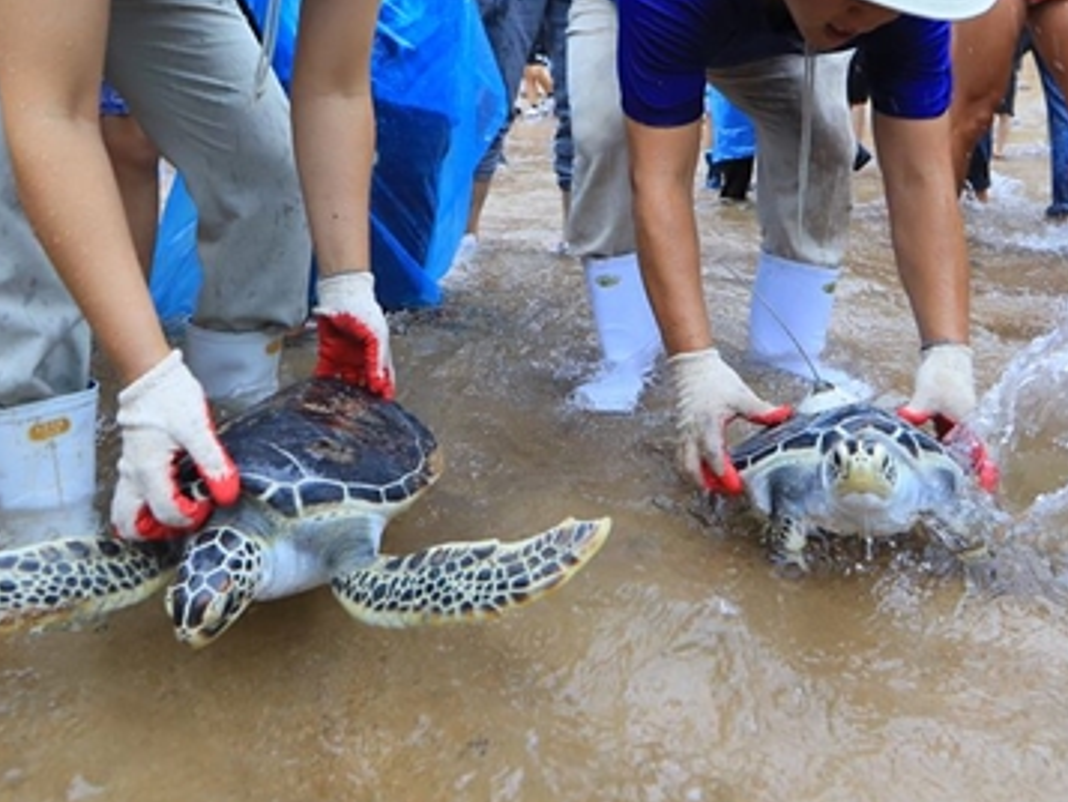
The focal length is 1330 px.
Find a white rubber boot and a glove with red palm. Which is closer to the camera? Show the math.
White rubber boot: pixel (617, 336), depth: about 239.8 cm
Glove with red palm: pixel (169, 456), depth: about 144.5 cm
Depths: 144.5 < 239.8
Closer to the camera: glove with red palm
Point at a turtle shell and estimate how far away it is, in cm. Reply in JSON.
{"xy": [330, 450], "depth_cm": 155.7}
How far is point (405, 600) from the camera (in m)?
1.433
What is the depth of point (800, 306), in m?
2.435
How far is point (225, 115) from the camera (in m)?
1.846
